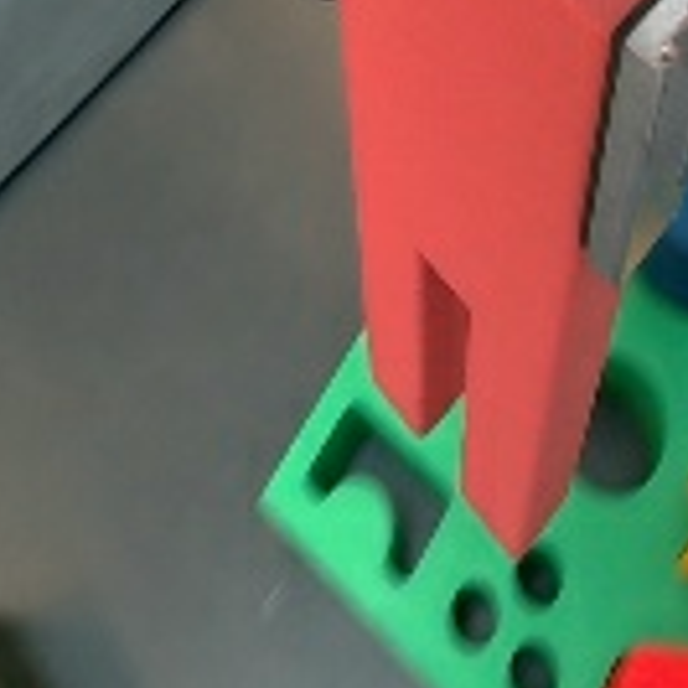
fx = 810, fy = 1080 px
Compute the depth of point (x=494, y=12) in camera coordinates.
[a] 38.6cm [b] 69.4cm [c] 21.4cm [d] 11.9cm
[d] 11.9cm
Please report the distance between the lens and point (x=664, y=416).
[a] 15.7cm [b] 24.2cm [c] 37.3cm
[c] 37.3cm
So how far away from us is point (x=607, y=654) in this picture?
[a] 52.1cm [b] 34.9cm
[b] 34.9cm
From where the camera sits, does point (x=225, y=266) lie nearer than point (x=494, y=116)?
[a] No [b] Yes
[a] No
